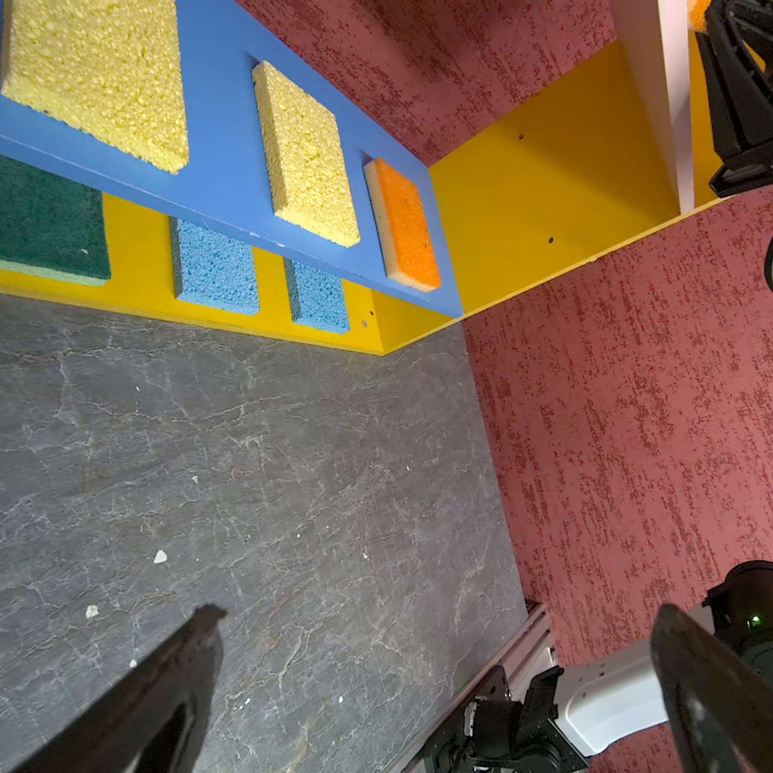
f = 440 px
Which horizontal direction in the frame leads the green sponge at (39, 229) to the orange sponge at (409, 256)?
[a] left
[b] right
[b]
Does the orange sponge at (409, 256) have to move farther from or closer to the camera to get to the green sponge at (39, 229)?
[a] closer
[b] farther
[a]
